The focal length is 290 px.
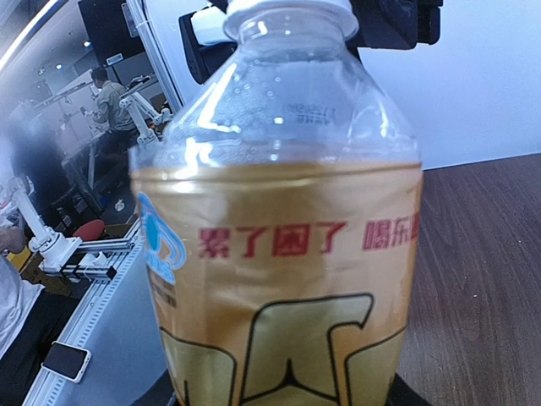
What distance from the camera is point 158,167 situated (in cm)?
5.5

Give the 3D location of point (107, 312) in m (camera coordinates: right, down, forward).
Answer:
(-0.389, 0.258, 0.557)

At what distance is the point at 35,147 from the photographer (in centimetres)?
227.6

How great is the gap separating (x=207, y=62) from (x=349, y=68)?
15.95 inches

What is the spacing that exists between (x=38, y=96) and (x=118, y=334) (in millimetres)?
4423

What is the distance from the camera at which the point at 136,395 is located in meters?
0.370

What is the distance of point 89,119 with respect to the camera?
299.2cm

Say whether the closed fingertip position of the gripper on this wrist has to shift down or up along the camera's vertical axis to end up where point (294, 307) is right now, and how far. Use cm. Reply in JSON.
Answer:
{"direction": "up", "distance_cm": 3.4}

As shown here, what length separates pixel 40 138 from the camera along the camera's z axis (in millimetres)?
2355

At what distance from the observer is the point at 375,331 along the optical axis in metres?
0.056

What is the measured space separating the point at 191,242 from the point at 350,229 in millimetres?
30

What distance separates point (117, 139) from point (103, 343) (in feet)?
10.318

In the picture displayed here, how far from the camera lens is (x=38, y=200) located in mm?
2153

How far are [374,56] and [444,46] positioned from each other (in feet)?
0.548

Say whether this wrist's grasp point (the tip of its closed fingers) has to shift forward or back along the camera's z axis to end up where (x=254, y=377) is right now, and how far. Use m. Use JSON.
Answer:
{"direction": "back", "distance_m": 0.039}

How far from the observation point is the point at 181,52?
0.613 metres

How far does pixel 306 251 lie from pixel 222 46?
0.437 metres

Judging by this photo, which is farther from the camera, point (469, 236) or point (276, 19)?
point (469, 236)

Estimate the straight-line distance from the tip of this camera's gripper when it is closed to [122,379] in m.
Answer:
0.495

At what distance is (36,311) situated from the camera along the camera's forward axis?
67.1cm

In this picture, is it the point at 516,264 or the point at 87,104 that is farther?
the point at 87,104

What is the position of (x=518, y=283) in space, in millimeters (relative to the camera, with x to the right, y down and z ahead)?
(382, 129, 323)

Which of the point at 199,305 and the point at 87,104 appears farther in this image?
the point at 87,104

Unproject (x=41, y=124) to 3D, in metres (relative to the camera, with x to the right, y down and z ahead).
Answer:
(-2.625, -0.863, 2.413)

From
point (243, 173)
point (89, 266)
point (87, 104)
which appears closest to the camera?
point (243, 173)

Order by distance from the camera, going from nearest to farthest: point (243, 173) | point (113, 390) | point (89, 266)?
point (243, 173) < point (113, 390) < point (89, 266)

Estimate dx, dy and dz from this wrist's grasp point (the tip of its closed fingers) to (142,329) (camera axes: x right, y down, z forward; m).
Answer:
(-0.266, 0.201, 0.401)
